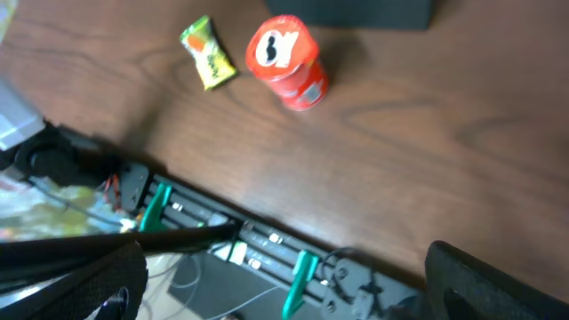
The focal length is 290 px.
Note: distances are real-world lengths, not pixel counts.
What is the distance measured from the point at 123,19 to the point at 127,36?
4.5cm

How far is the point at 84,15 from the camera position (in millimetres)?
611

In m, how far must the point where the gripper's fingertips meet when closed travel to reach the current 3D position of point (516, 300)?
0.061

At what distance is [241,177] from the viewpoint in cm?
40.4

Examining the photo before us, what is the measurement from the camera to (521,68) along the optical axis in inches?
12.05

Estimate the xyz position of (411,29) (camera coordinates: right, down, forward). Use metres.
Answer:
(0.159, -0.158, 0.351)

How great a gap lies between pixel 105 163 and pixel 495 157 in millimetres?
519

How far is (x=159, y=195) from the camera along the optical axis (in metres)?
0.414

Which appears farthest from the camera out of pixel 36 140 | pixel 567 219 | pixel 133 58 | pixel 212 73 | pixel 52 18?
pixel 52 18

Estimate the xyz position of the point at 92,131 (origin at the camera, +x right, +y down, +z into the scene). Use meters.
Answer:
(-0.353, -0.052, 0.534)

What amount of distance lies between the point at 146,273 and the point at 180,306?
0.359 metres

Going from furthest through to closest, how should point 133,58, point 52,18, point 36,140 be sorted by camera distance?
1. point 52,18
2. point 133,58
3. point 36,140

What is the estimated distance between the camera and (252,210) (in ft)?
1.278

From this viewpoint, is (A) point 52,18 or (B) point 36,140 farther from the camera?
(A) point 52,18

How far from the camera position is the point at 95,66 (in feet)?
1.859

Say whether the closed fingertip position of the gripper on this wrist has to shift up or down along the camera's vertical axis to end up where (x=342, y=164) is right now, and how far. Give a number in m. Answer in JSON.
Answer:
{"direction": "up", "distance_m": 0.028}

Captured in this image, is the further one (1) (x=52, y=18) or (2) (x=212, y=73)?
(1) (x=52, y=18)

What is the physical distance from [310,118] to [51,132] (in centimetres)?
33.3

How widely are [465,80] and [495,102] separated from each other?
0.129ft

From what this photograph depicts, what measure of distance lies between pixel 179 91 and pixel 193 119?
0.204ft

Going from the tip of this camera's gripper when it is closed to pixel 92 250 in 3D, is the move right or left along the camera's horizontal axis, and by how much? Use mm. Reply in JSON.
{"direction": "left", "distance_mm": 134}

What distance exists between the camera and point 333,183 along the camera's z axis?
1.169 ft

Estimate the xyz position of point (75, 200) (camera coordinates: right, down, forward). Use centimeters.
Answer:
(-31.2, 6.3, 43.1)

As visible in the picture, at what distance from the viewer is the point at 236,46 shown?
0.448 m

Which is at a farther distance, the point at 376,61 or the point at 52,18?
the point at 52,18

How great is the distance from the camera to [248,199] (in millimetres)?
394

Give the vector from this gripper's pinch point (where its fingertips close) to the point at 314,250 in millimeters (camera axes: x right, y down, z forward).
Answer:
(37, 70, 236)
